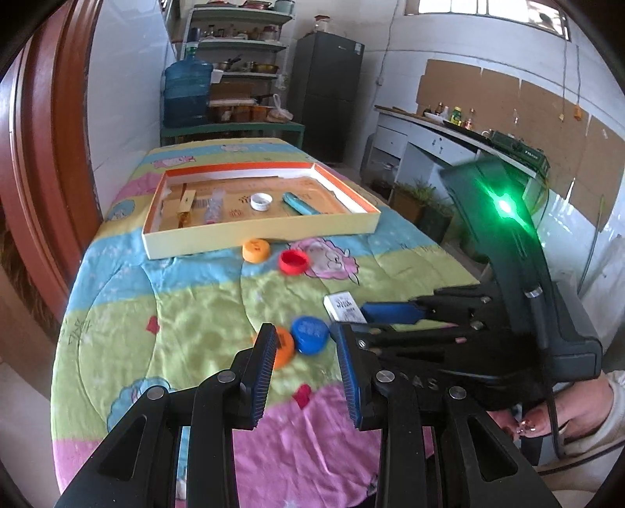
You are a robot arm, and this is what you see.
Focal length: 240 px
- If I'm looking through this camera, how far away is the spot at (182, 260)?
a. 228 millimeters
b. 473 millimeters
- a. 228 millimeters
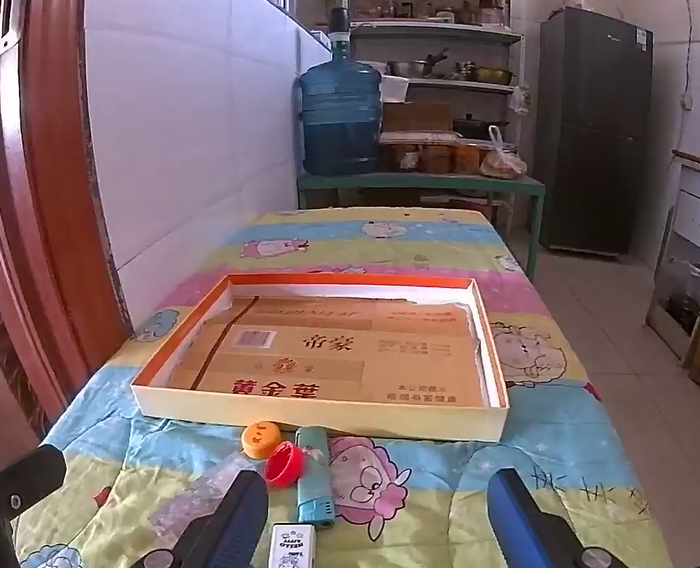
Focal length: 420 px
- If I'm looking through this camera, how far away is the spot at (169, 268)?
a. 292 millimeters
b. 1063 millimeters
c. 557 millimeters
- c. 557 millimeters
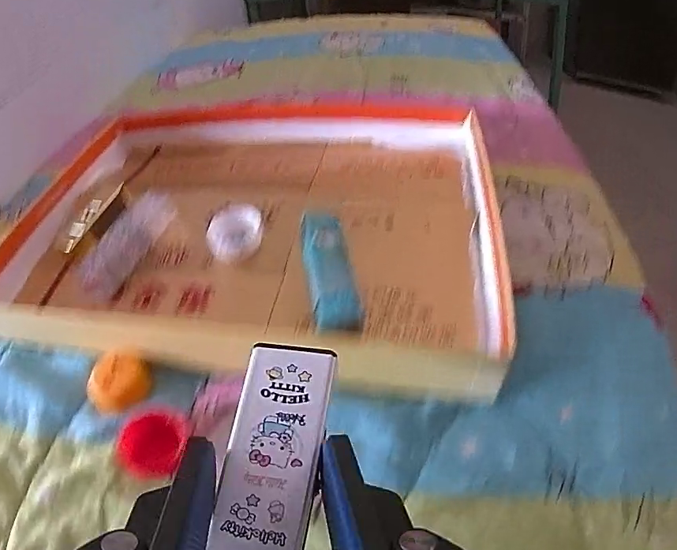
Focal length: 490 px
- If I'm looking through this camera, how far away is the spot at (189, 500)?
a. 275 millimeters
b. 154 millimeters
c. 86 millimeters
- c. 86 millimeters
